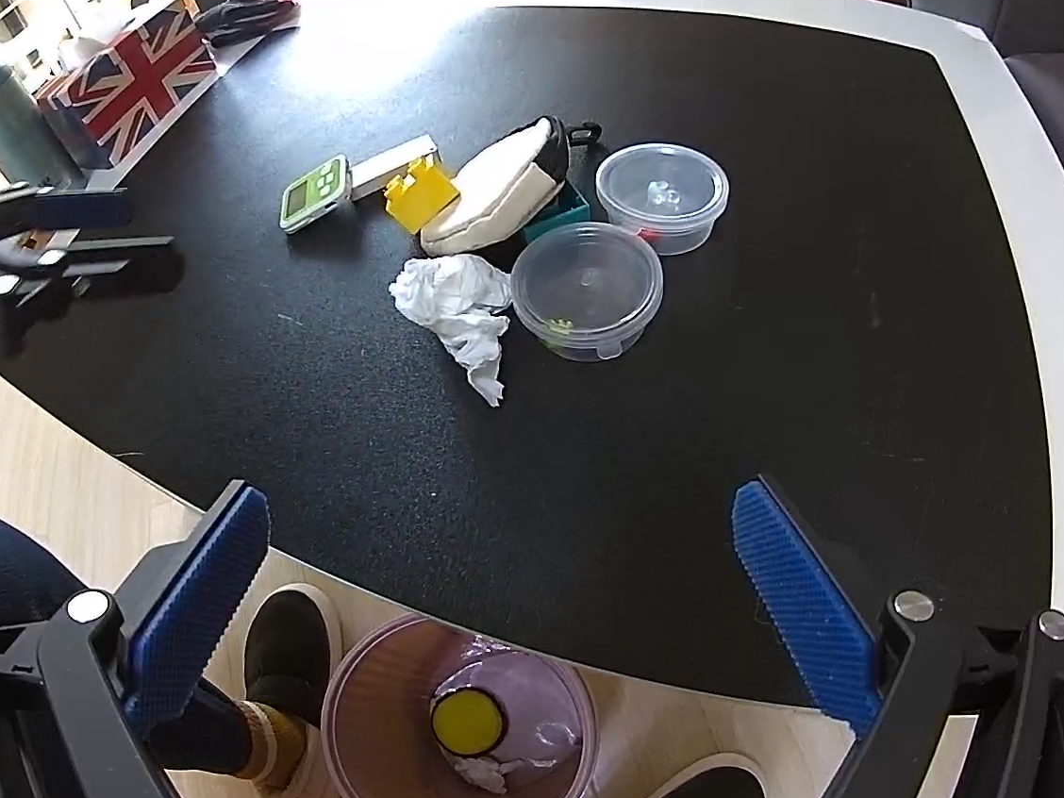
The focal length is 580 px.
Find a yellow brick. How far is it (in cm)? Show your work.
Pixel: (418, 192)
Edges: (393, 217), (444, 171)
Apparent size = √((444 - 393)² + (217 - 171)²) = 69 px
True size ≈ 3.3 cm
Depth = focal length × true size / apparent size = 580 × 3.3 / 69 = 27.7 cm
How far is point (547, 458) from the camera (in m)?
0.211
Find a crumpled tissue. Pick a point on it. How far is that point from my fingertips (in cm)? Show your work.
Where the fingertips would meet: pixel (501, 485), depth ≈ 12.9 cm
Crumpled tissue: pixel (461, 303), depth ≈ 23.3 cm
Ahead = object depth - fingertip depth = 23.3 - 12.9 = 10.4 cm
Right of the fingertips ≈ -1.5 cm
Down from the fingertips ≈ -4.5 cm
Distance = √(ahead² + right² + down²) = √(10.4² + (-1.5)² + (-4.5)²) = 11.4 cm
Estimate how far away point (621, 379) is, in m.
0.223
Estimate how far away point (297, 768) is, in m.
0.436
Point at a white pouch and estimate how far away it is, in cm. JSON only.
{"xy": [497, 191], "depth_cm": 22.8}
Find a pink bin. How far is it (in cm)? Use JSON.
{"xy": [361, 780], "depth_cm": 34.8}
